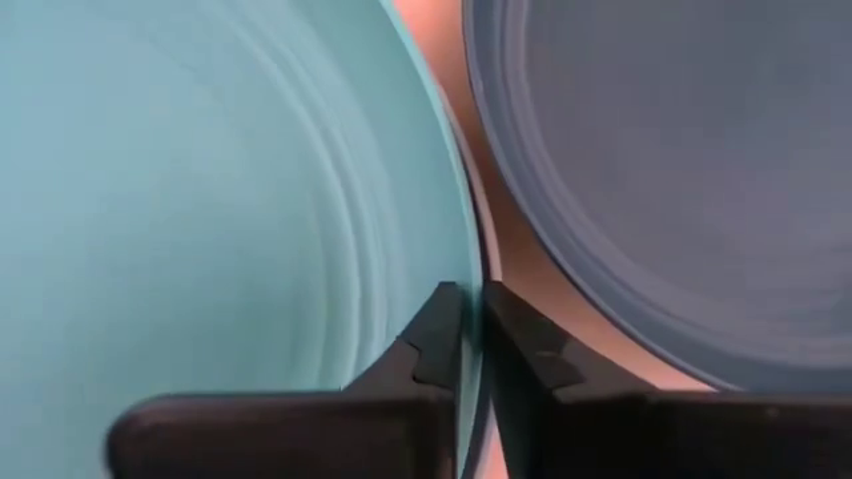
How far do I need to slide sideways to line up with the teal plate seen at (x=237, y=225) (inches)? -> That's 2.5 in to the left.
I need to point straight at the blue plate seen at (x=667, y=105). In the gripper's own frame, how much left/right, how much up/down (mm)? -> To line the gripper up with the blue plate seen at (x=667, y=105) in its own frame, it should move 66 mm to the right and 48 mm up.
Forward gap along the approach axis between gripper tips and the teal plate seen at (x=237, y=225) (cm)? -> Around 1.9 cm forward.
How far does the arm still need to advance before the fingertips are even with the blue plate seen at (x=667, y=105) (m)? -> About 0.048 m along the axis.
